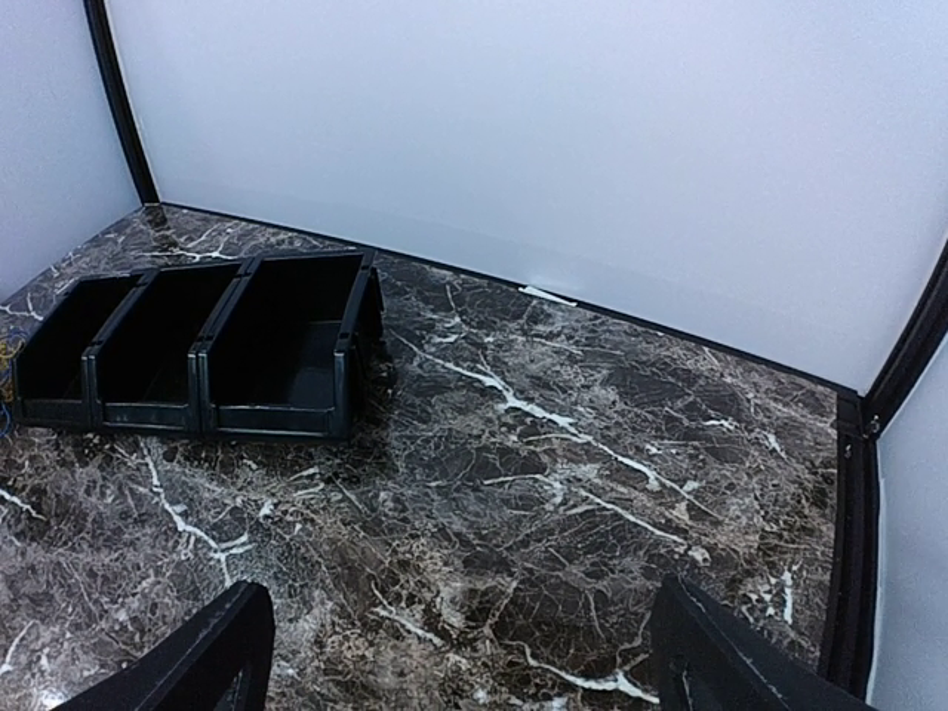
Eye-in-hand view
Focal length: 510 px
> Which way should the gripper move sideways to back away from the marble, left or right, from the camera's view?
left
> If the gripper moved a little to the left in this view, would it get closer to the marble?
no
